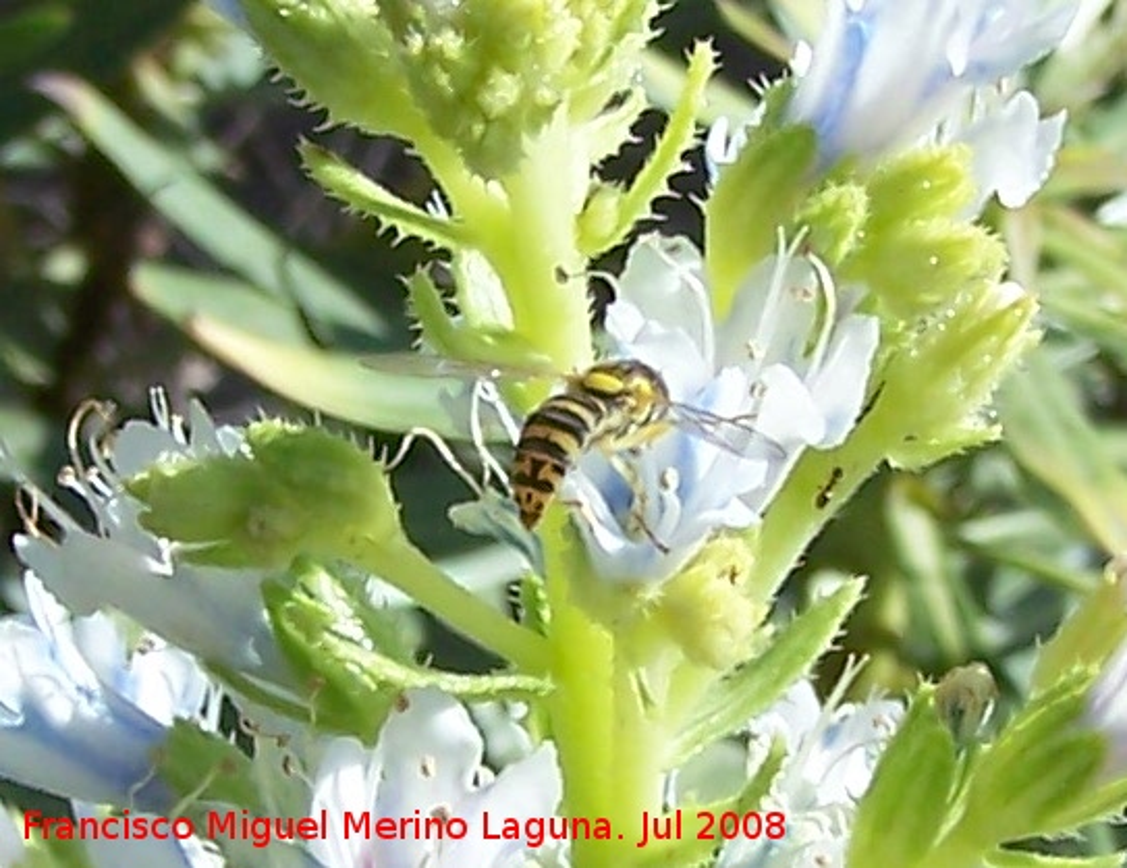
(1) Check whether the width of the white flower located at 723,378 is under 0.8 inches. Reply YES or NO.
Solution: YES
